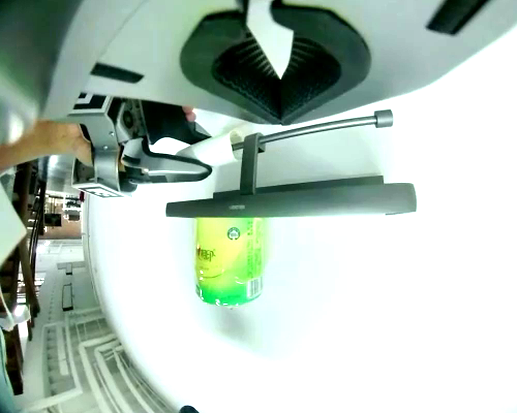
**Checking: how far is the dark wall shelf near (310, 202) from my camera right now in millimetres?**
about 109 mm

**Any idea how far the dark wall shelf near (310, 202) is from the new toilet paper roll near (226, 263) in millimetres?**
about 111 mm

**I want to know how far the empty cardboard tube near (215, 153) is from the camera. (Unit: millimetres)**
about 189 mm

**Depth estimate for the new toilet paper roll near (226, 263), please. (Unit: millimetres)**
about 163 mm

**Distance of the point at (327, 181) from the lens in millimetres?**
about 191 mm

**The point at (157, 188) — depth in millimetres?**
about 409 mm

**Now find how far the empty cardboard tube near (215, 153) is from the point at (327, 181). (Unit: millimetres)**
about 149 mm

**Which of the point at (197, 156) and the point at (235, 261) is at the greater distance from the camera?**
the point at (197, 156)

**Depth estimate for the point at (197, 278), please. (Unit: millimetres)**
about 177 mm

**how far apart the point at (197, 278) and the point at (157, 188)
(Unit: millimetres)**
about 340 mm

